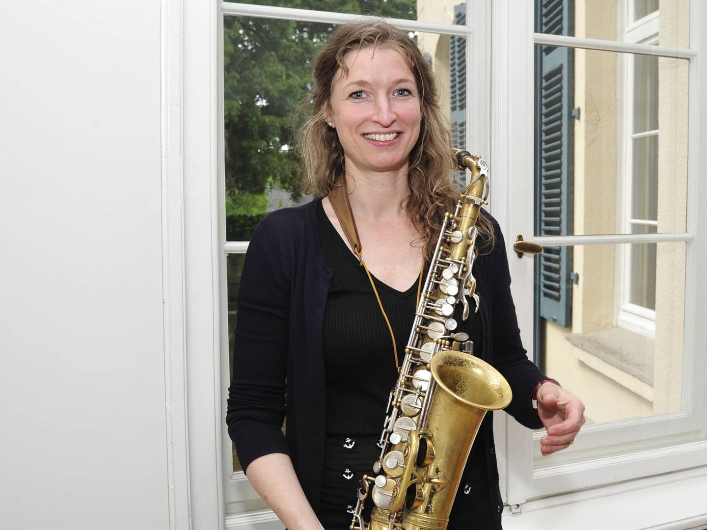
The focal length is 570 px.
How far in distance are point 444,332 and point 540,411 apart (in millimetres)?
300

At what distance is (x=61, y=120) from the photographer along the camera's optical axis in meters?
1.23

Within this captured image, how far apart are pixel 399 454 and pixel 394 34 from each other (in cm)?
86

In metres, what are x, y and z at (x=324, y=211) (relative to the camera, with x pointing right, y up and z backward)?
(-0.07, 0.12, -1.26)

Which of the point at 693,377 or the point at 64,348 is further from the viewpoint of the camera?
the point at 693,377

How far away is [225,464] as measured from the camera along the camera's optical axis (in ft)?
5.14

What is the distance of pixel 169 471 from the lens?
1.36 meters

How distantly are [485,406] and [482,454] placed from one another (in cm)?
25

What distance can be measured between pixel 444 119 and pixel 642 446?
4.68ft

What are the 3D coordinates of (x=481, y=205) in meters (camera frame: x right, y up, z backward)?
(0.29, 0.14, -1.33)

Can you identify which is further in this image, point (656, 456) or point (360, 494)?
point (656, 456)

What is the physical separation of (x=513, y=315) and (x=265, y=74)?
3.05ft

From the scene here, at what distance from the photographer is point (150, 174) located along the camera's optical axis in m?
1.31

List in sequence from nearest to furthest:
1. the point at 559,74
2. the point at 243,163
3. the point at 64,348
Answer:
1. the point at 64,348
2. the point at 243,163
3. the point at 559,74

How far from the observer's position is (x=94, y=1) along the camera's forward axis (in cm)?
125

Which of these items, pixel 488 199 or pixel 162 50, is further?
pixel 488 199

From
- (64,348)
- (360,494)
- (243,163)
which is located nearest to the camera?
(360,494)

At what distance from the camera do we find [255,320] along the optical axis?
3.74 ft

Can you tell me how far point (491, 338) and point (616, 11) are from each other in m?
1.36

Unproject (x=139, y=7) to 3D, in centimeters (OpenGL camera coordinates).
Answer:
(-49, 59, -128)

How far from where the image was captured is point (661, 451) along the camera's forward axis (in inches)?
79.9

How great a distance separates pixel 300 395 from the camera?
115cm

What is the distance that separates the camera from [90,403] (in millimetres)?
1293
